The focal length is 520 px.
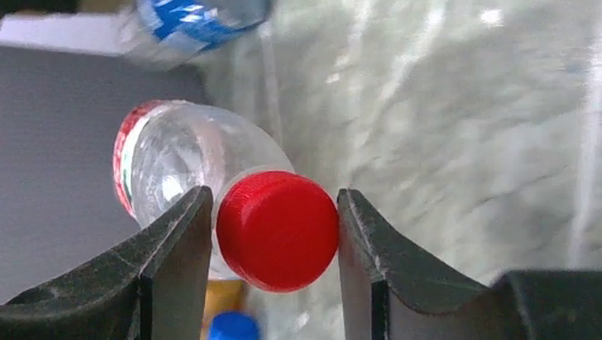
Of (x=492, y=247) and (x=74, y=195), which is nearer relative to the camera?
(x=492, y=247)

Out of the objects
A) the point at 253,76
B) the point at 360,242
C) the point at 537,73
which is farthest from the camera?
the point at 253,76

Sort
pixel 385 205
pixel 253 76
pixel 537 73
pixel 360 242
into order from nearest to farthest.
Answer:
pixel 360 242 < pixel 537 73 < pixel 385 205 < pixel 253 76

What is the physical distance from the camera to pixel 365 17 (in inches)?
7.86

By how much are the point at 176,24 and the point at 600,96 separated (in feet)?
0.763

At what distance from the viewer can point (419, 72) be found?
17.2 cm

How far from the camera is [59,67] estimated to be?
383 millimetres

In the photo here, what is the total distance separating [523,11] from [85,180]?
0.286 meters

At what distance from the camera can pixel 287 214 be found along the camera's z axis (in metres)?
0.141

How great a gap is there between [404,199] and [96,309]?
133mm

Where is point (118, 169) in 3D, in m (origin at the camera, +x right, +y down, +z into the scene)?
(-0.088, -0.001, 0.251)

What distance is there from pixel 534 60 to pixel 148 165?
0.504 ft

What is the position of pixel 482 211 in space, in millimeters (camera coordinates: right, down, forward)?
(51, 12, 148)

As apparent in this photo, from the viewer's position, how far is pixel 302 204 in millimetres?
141

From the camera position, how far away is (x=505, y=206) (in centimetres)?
14.1

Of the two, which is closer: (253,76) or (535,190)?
(535,190)

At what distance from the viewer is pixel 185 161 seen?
0.652 feet

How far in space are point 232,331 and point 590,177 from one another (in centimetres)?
24.8

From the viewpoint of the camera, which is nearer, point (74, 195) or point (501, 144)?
point (501, 144)

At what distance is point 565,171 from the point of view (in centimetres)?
12.3

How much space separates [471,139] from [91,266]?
0.354 ft

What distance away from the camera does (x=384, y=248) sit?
9.7cm

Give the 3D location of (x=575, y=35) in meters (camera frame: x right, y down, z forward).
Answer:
(0.063, -0.031, 0.118)
